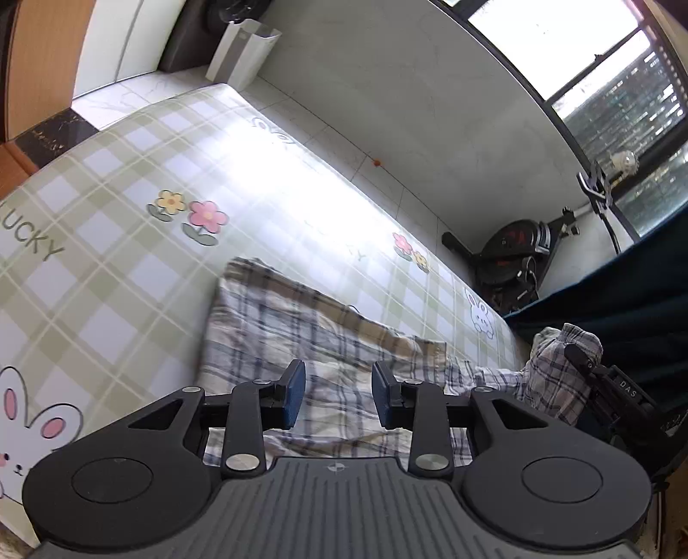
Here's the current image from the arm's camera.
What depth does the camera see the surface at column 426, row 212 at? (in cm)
About 195.5 cm from the camera.
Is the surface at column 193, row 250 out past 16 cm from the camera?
yes
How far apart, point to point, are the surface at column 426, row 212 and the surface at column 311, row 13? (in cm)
Close to 140.7 cm.
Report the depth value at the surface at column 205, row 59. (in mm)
1281 mm or so.
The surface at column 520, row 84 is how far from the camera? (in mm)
1306 mm.
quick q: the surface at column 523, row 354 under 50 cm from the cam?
no
